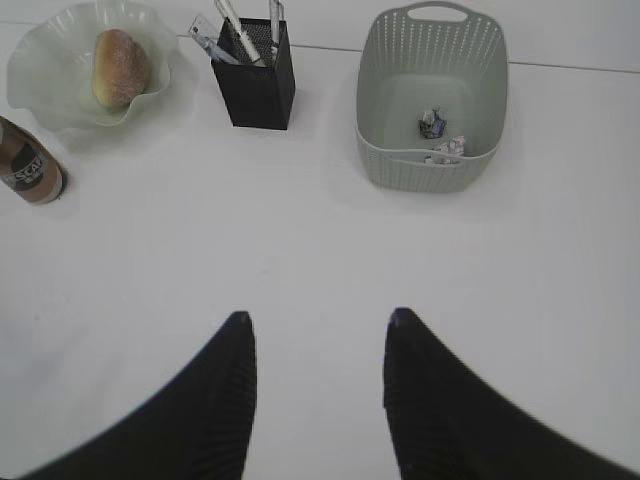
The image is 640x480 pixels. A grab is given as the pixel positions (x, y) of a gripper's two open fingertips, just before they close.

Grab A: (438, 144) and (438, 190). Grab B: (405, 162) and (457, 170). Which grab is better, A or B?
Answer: A

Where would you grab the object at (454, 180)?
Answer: [[436, 144], [456, 194]]

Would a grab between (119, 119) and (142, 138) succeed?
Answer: Yes

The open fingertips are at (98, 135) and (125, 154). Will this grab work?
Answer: No

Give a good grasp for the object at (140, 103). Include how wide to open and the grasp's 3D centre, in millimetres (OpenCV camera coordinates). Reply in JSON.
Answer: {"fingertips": [[127, 104], [153, 122]], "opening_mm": 50, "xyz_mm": [-227, -134, 617]}

